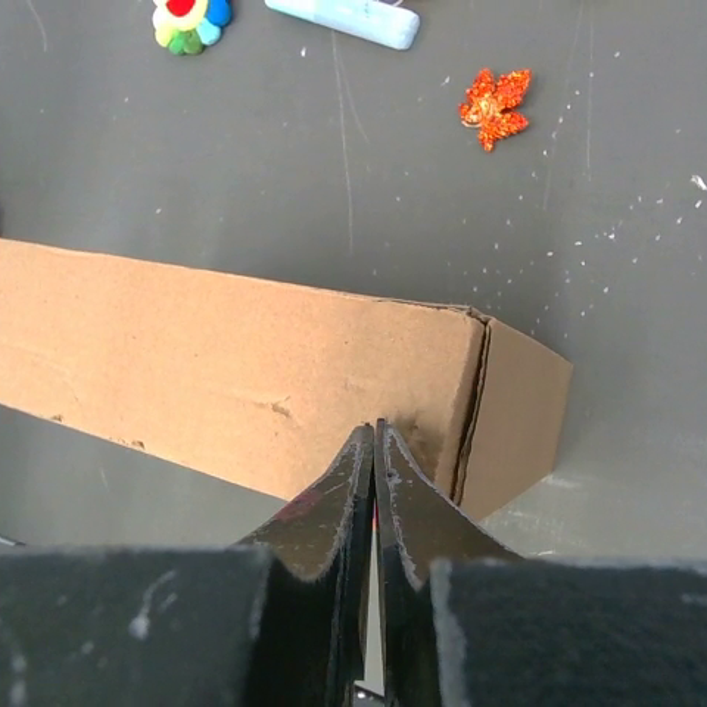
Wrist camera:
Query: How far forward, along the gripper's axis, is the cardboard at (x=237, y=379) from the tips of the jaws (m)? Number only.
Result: 0.025
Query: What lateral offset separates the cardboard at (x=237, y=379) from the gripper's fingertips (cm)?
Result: 4.1 left
